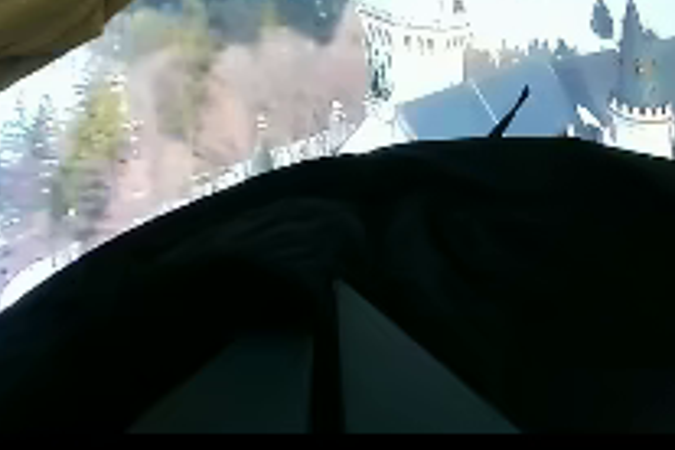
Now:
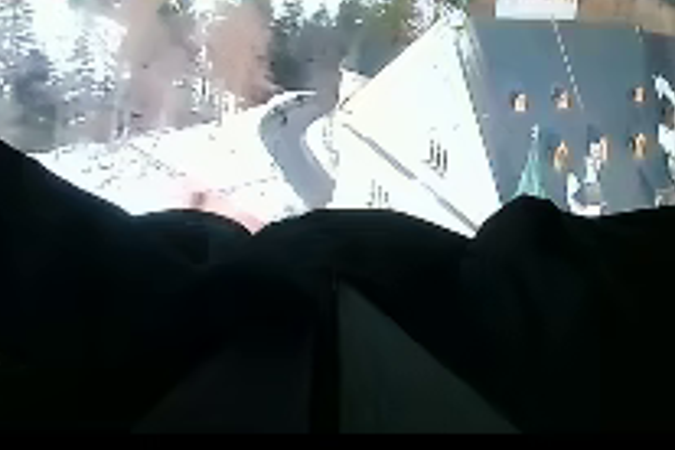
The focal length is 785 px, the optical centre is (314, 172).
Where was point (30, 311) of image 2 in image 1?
out of view
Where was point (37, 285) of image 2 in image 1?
out of view
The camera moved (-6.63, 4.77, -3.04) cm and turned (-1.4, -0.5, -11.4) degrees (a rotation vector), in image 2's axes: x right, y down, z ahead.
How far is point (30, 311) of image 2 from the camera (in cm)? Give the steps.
Same point in image 1: out of view, so can't triangulate
Estimated depth ≈ 39.3 cm
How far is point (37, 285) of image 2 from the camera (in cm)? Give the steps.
Same point in image 1: out of view, so can't triangulate
Estimated depth ≈ 39.3 cm
